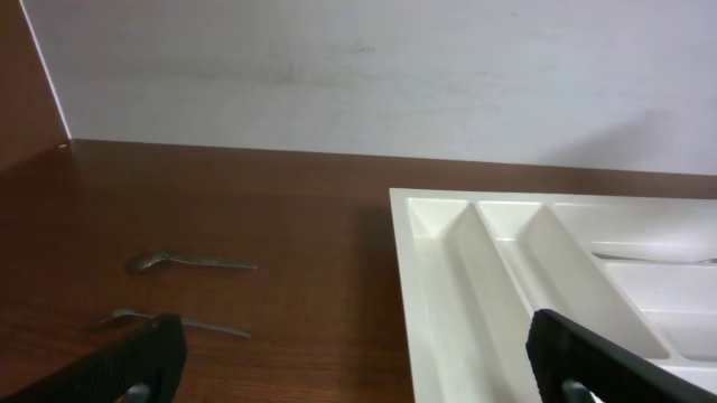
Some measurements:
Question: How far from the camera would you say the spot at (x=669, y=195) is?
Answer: 21.1 inches

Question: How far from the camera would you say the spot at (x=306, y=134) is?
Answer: 24.4 inches

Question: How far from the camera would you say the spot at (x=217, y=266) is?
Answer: 14.4 inches

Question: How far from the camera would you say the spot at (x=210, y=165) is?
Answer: 22.6 inches

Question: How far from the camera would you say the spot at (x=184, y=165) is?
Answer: 22.6 inches

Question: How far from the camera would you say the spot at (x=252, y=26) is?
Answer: 21.4 inches

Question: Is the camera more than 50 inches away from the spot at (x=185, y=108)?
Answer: nope

